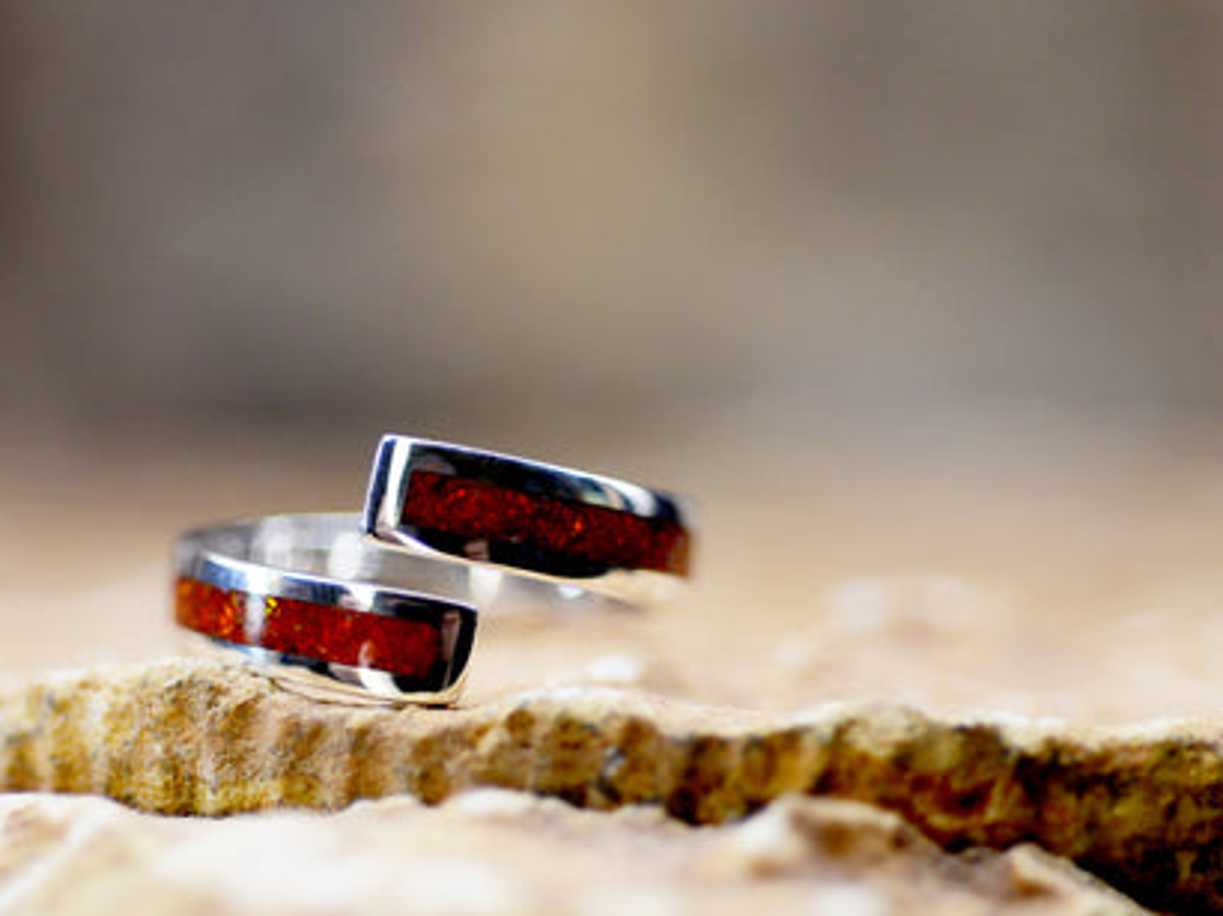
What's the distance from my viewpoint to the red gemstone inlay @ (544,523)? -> 0.095 m
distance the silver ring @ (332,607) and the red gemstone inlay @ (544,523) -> 0.010 m
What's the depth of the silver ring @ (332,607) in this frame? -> 0.091 m
